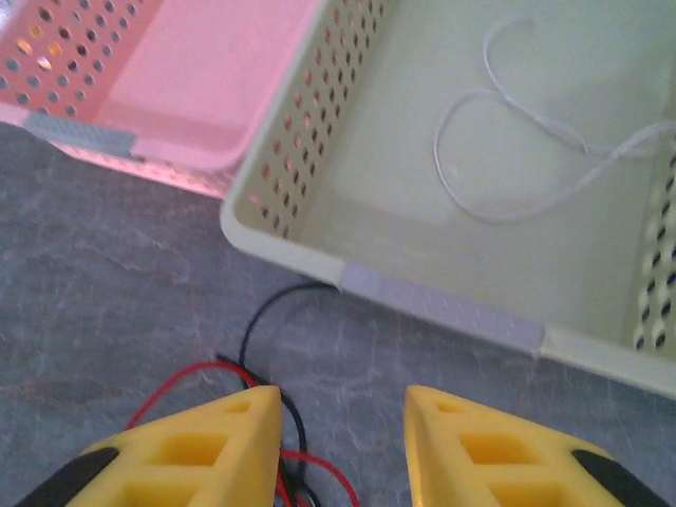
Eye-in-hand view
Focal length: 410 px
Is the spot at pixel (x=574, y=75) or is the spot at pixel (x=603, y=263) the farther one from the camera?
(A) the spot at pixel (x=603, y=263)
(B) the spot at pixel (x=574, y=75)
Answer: B
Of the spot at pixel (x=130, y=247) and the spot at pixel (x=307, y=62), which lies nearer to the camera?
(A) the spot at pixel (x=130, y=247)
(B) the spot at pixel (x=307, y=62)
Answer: B
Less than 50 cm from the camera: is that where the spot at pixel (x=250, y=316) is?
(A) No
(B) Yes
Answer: B
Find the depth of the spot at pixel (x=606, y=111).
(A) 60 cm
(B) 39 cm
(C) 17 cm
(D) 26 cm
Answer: D
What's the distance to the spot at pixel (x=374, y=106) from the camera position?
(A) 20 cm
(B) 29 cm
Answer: B
